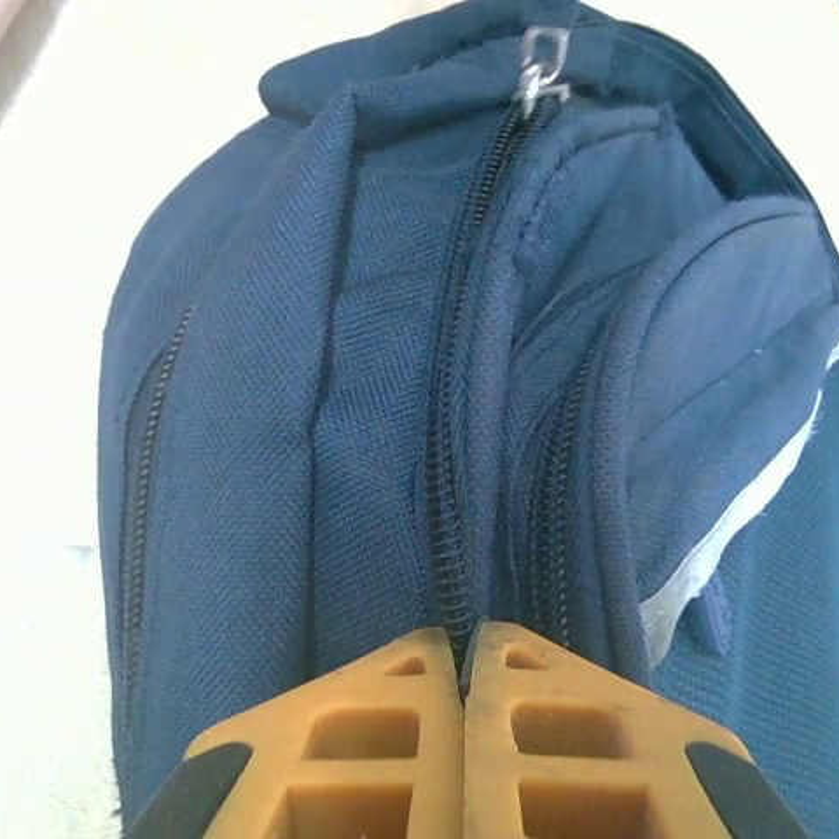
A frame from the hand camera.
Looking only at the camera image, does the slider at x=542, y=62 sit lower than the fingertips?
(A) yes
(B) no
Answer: (B) no
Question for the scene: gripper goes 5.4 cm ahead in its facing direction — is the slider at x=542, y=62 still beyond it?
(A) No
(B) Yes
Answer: (B) Yes
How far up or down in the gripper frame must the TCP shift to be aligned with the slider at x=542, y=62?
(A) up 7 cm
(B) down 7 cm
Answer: (A) up 7 cm
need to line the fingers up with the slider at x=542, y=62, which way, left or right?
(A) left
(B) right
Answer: (B) right
